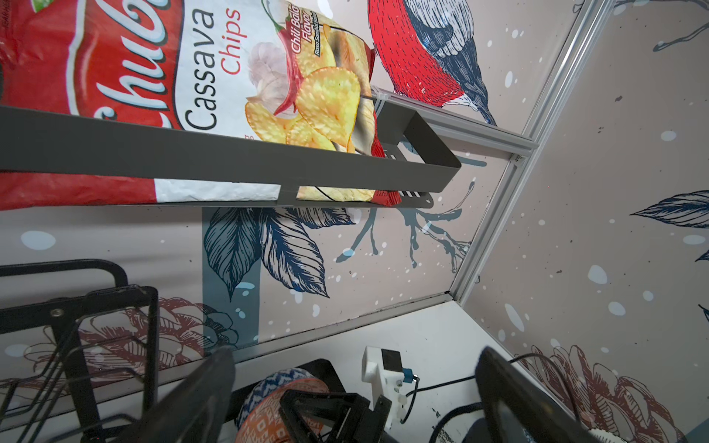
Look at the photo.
which farther the spot at pixel x=592, y=154 or the salmon-orange patterned bowl seen at x=264, y=418: the spot at pixel x=592, y=154
depth of the spot at pixel x=260, y=232: 15.5 inches
the spot at pixel x=421, y=339 observed depth: 21.6 inches
